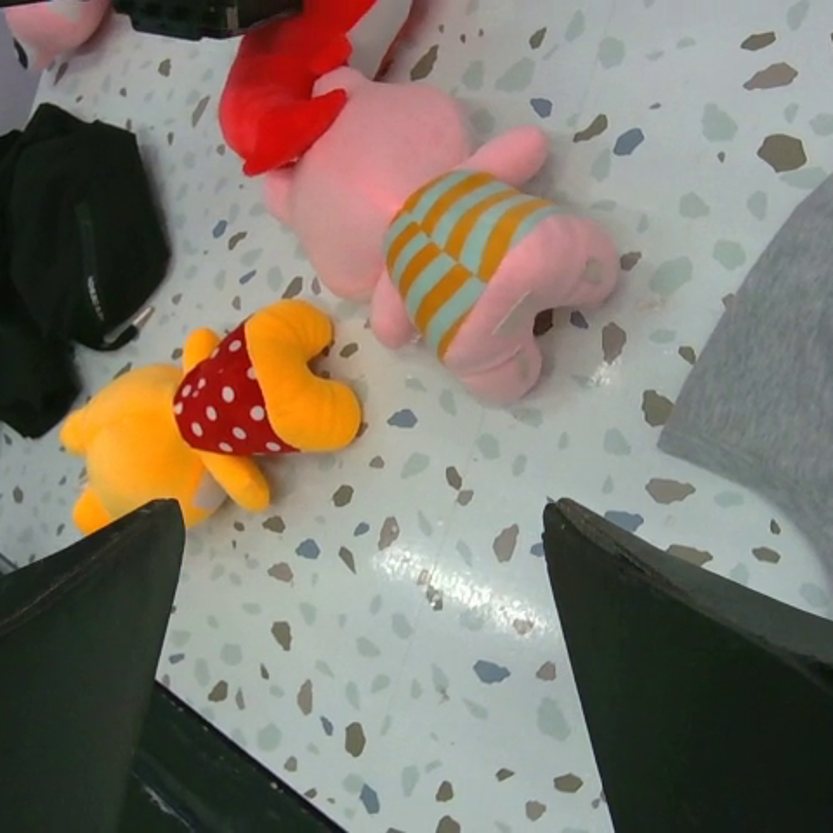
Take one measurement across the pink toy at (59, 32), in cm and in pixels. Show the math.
Actual span ≈ 7.7 cm
Edge pixels: (15, 40), (97, 26)
Apparent span = √((97 - 15)² + (40 - 26)²) = 83 px
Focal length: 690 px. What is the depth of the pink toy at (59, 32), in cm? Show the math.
Distance from the camera = focal length × actual span / apparent span = 690 × 7.7 / 83 = 64.0 cm
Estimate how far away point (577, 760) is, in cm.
32.3
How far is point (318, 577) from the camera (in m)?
0.421
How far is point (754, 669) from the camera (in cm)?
6.8
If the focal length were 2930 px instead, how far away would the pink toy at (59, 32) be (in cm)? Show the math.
Distance from the camera = focal length × actual span / apparent span = 2930 × 7.7 / 83 = 271.8 cm
